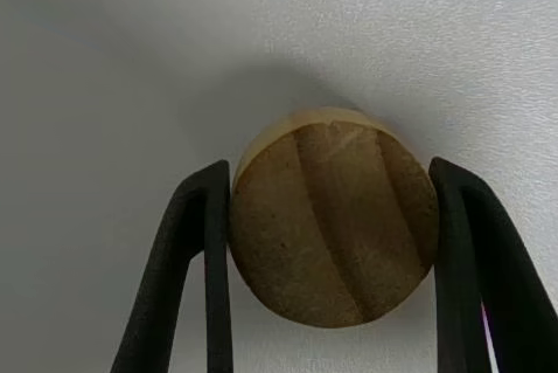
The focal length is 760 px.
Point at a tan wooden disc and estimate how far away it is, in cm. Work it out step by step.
Location: (333, 221)
Opposite edges: (333, 109), (333, 327)
Span in the image = 327 - 109 = 218 px
Physical span ≈ 3.4 cm
Distance from the camera = focal length × physical span / span in the image = 760 × 3.4 / 218 = 11.9 cm
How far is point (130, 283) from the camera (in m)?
0.159
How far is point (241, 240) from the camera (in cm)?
11.7
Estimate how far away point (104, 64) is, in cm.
15.1
